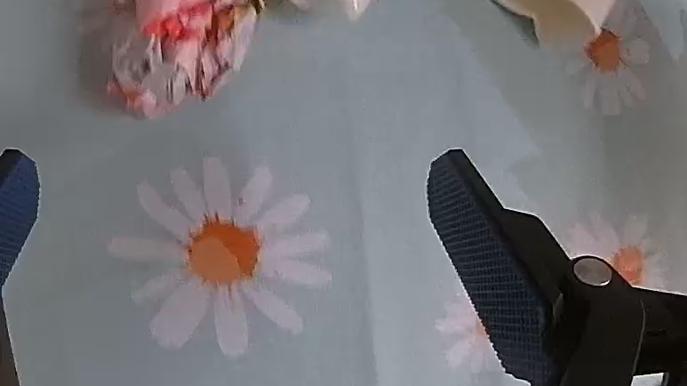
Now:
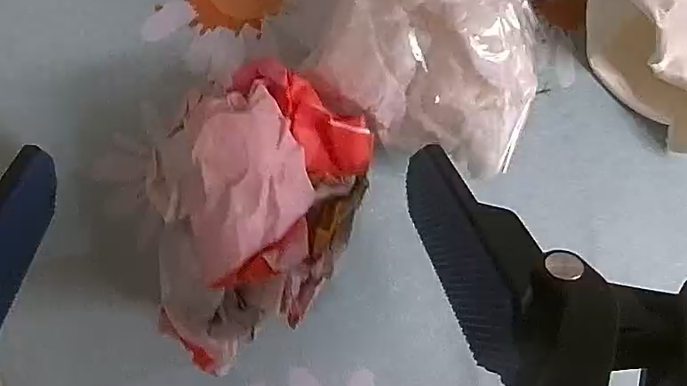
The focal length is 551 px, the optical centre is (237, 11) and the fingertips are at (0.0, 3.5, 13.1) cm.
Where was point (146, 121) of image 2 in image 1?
out of view
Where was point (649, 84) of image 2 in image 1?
out of view
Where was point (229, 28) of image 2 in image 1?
out of view
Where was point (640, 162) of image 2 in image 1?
[508, 47]
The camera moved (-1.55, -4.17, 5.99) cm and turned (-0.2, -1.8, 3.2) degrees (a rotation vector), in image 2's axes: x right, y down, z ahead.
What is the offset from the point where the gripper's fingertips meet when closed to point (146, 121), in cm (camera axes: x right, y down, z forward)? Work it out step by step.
In image 1: out of view, so can't triangulate
Depth by eye: about 13.6 cm
Right of the camera = (x - centre x) * depth / focal length = (146 - 237) * 13.6 / 551 = -2.2 cm
Down from the camera = (y - centre y) * depth / focal length = (121 - 11) * 13.6 / 551 = 2.7 cm
Offset = (right, down, depth) - fingertips = (-2.2, 2.7, 13.6) - (0.0, 3.5, 13.1) = (-2.2, -0.8, 0.5) cm
Between the fingers? maybe
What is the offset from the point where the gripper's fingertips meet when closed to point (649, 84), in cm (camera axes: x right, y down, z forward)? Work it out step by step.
In image 1: out of view, so can't triangulate
Depth by eye: about 13.7 cm
Right of the camera: about 13.0 cm
Down from the camera: about 2.3 cm
Offset = (right, down, depth) - fingertips = (13.0, 2.3, 13.7) - (0.0, 3.5, 13.1) = (13.0, -1.2, 0.6) cm
Between the fingers? no
